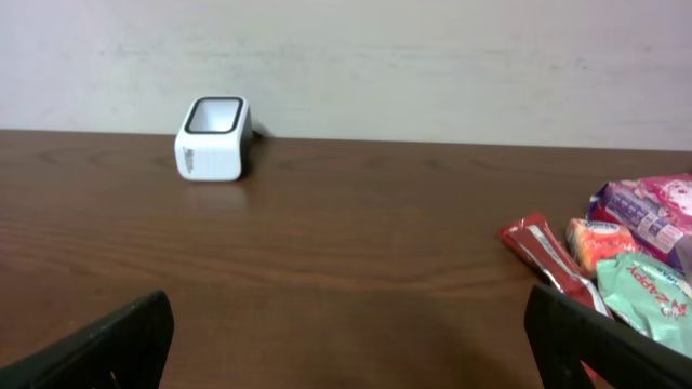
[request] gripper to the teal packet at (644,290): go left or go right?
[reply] right
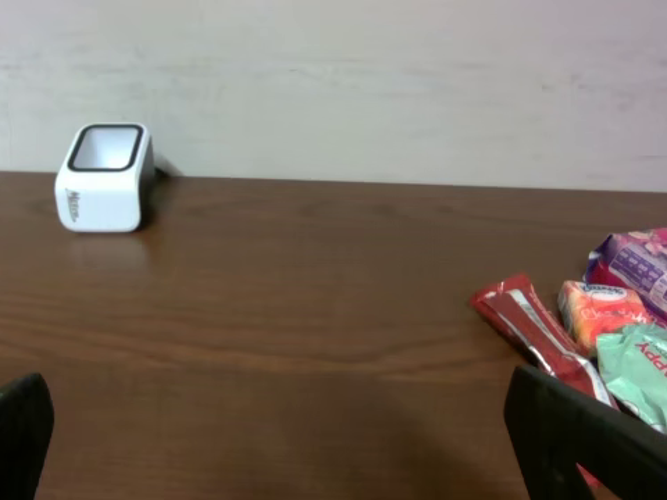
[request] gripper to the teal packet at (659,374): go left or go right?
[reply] right
